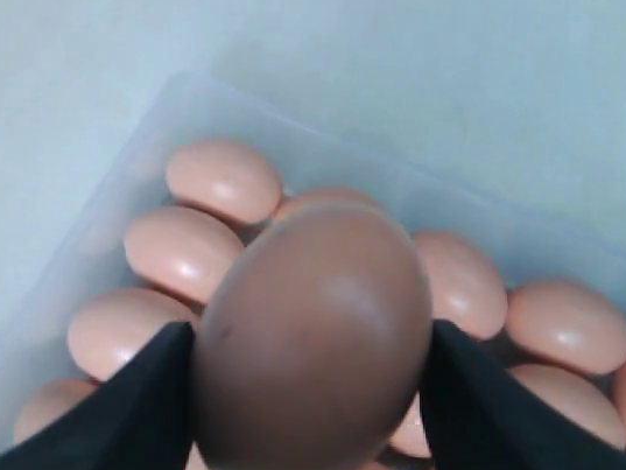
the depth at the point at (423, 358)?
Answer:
Approximately 4.2 inches.
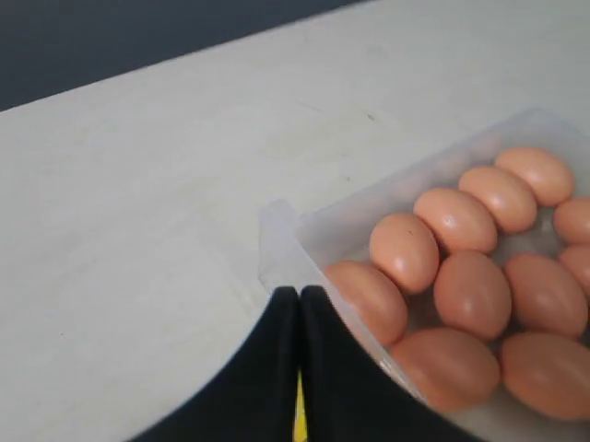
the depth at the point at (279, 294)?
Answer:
Approximately 4.3 inches.
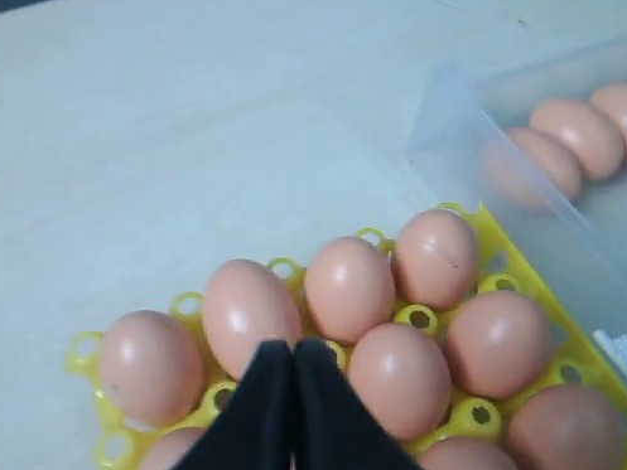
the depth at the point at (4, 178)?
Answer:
Approximately 14.8 inches.
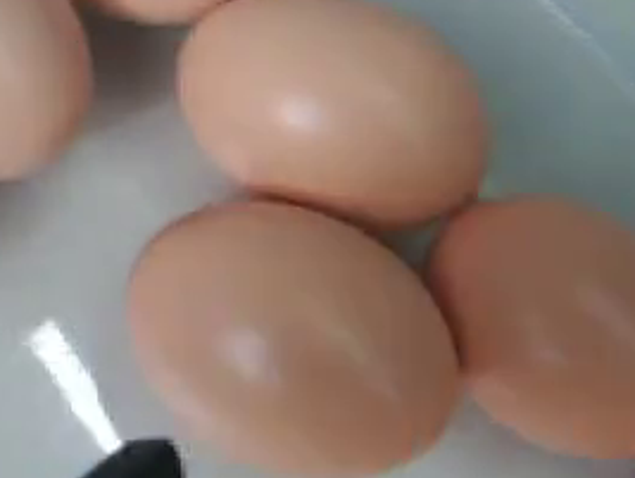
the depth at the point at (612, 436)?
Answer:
Approximately 8.0 inches.
